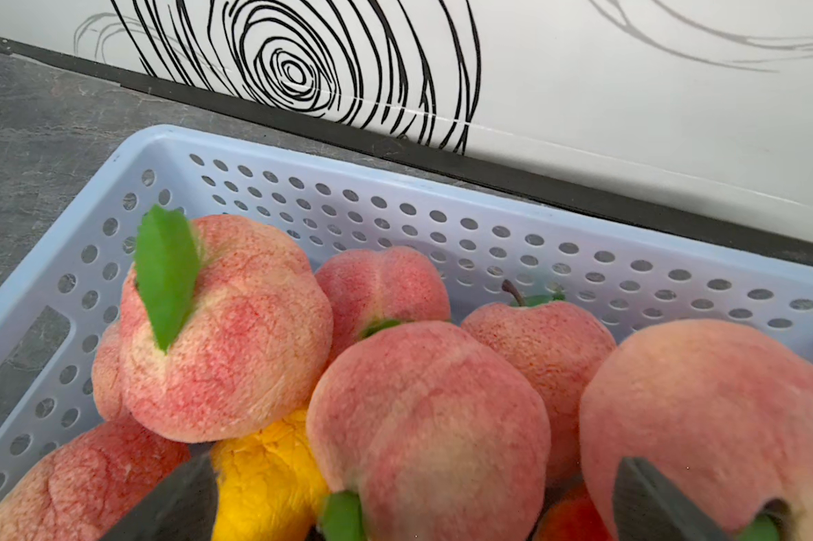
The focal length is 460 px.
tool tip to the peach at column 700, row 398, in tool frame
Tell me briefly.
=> The move is 6.9 cm to the right, 0.1 cm up and 2.0 cm forward.
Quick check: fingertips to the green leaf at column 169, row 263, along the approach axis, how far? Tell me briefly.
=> Estimated 4.2 cm.
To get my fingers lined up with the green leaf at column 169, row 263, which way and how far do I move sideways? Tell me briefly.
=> Roughly 6.6 cm to the left for the green leaf at column 169, row 263.
